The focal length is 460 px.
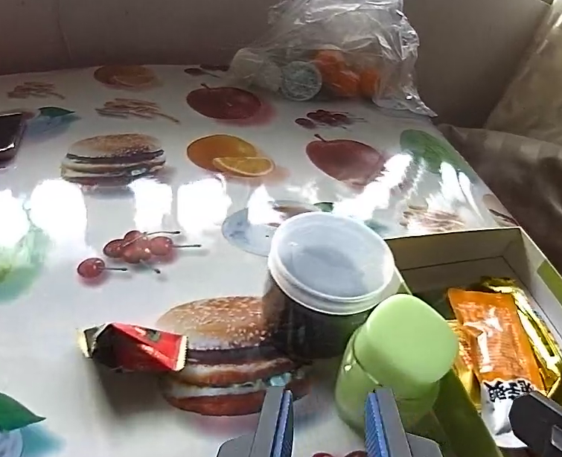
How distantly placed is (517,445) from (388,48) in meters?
0.412

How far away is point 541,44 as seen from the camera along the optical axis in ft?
2.124

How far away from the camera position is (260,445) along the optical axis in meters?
0.090

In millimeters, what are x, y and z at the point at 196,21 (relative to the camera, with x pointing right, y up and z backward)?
(-115, 277, -559)

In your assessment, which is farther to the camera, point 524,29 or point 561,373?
point 524,29

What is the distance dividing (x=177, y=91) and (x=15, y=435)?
401 mm

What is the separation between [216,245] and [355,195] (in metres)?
0.141

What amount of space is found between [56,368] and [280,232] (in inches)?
5.92

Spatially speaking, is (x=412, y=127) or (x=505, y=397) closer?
(x=505, y=397)

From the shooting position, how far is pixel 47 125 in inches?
16.18

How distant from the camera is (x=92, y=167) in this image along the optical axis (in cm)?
37.0

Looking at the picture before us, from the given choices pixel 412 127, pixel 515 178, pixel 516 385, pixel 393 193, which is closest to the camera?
pixel 516 385

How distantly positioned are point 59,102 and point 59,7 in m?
0.162

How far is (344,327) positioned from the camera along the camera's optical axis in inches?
9.74

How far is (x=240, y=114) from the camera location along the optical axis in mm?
479

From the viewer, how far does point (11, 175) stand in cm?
34.8

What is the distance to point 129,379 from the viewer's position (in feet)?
0.768

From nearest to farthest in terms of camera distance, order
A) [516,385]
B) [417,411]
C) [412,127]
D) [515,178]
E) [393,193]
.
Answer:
[417,411] → [516,385] → [393,193] → [412,127] → [515,178]

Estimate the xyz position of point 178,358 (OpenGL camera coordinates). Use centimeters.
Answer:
(-5.7, -6.9, -23.8)

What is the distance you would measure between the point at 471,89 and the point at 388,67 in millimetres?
337

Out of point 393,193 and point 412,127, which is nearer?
point 393,193

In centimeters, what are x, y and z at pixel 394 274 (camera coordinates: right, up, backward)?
(6.4, -2.5, -25.0)

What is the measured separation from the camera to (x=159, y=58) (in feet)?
1.890
